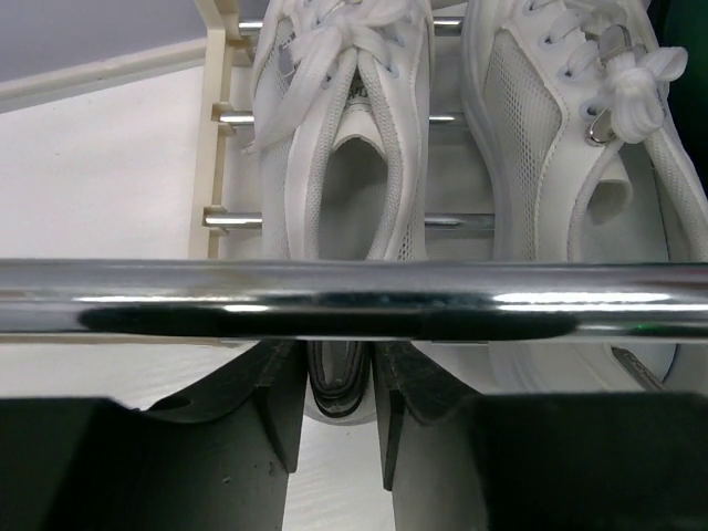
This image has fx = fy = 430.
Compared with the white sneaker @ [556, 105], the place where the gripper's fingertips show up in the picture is lower.
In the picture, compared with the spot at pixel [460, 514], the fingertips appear higher.
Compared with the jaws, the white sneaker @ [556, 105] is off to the right.
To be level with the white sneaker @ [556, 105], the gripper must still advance 0.057m.
